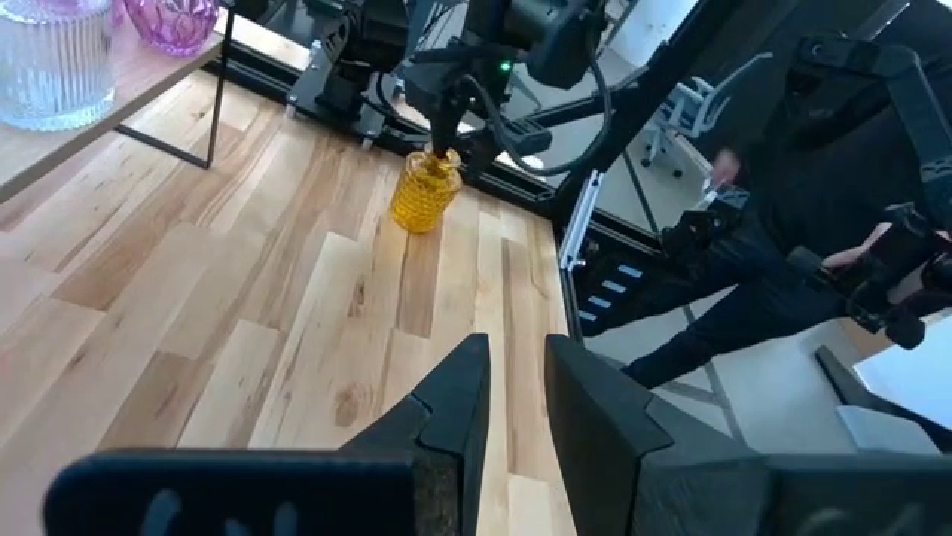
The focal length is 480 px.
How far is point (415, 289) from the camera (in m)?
0.539
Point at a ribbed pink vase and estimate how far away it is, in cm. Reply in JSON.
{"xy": [173, 23], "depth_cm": 35.3}
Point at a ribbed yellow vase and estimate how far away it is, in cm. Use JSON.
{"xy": [432, 183], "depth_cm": 56.0}
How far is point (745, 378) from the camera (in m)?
2.243
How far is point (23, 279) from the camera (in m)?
0.355
